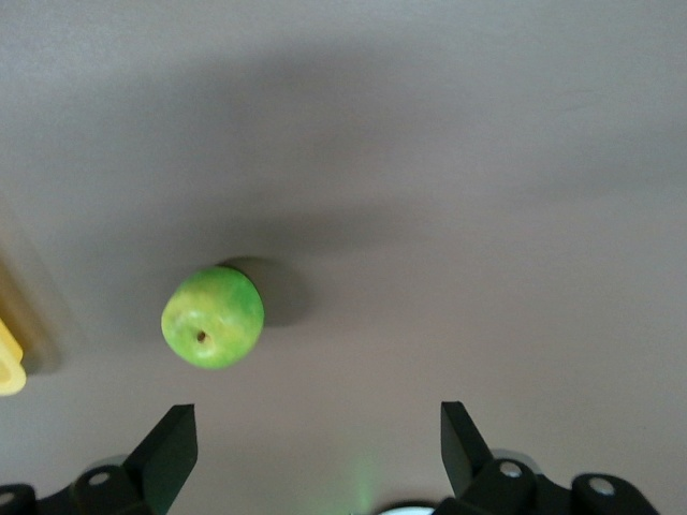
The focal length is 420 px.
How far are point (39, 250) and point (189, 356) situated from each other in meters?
0.18

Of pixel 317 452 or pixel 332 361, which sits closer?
pixel 332 361

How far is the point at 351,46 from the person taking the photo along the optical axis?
27.7 centimetres

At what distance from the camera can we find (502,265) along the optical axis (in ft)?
1.17

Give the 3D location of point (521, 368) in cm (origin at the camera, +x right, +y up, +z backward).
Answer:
(17.7, -11.1, -41.9)

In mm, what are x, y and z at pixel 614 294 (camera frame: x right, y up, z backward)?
(239, -31, -366)

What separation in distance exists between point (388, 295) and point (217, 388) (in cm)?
22.8

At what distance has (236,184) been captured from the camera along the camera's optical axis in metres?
0.33

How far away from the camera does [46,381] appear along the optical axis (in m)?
0.47

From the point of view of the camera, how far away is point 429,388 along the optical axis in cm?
44.1

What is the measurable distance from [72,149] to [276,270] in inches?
7.44

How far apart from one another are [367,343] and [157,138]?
0.856 feet

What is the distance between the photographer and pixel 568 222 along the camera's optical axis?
13.12 inches

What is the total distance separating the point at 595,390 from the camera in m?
0.43

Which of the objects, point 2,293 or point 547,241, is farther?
point 2,293

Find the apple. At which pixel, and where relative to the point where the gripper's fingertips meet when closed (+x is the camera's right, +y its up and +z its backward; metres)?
(213, 318), offset (-0.093, 0.014, -0.161)

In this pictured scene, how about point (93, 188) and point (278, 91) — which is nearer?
point (278, 91)

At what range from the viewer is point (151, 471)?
0.378 feet
